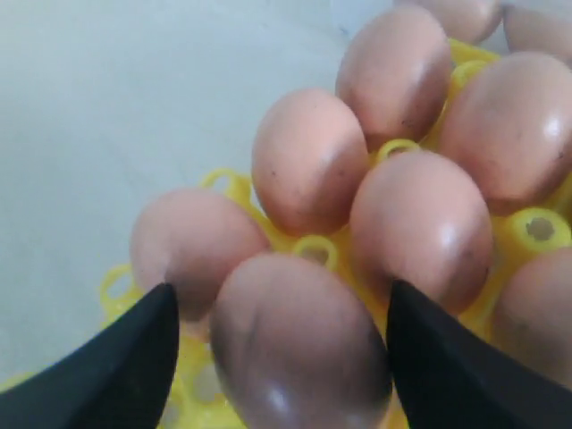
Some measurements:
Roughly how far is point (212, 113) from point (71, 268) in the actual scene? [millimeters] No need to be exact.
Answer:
113 mm
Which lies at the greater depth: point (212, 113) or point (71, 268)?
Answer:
point (212, 113)
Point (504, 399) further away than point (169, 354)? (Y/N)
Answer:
N
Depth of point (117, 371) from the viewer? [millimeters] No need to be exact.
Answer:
78 mm
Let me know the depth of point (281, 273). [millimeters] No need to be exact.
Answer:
106 mm
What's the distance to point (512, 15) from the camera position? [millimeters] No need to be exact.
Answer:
194 mm
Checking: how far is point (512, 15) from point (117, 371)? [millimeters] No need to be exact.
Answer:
205 mm
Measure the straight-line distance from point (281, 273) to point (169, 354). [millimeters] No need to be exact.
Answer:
35 mm
